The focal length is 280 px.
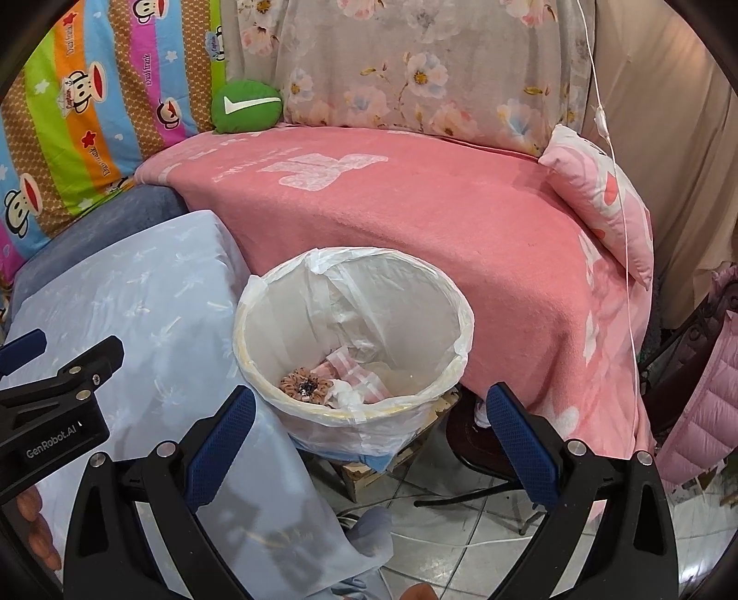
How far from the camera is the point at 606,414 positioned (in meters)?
0.352

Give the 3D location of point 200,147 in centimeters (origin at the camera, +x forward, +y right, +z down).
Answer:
(84.4, -67.4, -64.2)

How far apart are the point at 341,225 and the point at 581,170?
49.0 cm

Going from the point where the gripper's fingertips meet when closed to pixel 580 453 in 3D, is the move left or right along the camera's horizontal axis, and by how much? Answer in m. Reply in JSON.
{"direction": "right", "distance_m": 0.061}

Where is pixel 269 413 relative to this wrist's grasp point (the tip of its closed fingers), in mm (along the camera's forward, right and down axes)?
(97, -89, 53)

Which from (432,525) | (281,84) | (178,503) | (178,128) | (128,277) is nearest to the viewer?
(178,503)

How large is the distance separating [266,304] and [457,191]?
39.6 centimetres

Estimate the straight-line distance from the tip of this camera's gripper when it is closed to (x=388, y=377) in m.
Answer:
0.322

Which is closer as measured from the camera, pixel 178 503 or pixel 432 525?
pixel 178 503

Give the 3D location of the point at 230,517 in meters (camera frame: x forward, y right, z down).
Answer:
(0.154, -0.106, 0.155)

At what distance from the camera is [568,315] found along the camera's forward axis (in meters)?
0.299

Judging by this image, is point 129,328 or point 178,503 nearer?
point 178,503

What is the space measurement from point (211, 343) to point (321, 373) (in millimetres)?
221

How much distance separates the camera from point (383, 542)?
0.643ft

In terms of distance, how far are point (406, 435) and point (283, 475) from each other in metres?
0.132

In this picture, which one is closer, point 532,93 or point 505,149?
point 532,93

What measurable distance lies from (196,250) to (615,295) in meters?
0.856

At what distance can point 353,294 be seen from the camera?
1.332 feet

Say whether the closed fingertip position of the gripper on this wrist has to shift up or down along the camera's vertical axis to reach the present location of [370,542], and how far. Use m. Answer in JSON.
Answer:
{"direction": "down", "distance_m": 0.169}

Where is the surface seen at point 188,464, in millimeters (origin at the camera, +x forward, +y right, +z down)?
(60, -52, 44)

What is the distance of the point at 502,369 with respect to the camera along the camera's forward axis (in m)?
0.386

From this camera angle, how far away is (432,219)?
0.406 meters

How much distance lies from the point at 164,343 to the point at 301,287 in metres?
0.196

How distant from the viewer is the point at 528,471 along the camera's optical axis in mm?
71

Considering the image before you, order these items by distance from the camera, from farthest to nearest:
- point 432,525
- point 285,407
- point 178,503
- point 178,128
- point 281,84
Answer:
point 281,84 > point 178,128 > point 432,525 > point 285,407 > point 178,503

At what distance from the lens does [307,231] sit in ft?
1.522

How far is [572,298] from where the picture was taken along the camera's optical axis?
30.7 cm
